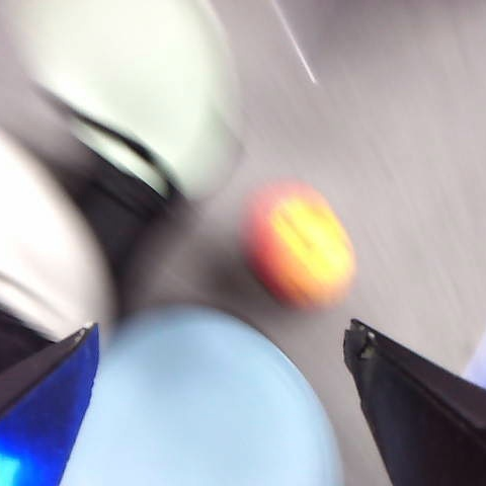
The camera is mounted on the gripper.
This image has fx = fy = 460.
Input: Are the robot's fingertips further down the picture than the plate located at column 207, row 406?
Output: no
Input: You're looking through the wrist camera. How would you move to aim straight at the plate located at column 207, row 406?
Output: left: 1.2 cm and down: 16.6 cm
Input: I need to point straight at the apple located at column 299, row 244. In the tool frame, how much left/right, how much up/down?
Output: right: 5.5 cm and down: 4.5 cm
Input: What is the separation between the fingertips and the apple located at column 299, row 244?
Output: 20.9 cm
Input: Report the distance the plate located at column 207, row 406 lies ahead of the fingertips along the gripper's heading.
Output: 16.9 cm
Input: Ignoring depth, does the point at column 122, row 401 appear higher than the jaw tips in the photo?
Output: no
